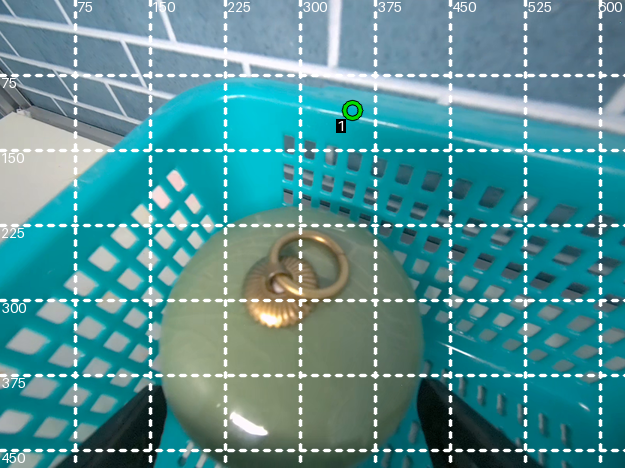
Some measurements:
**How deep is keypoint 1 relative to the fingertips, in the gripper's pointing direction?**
~5.3 centimeters

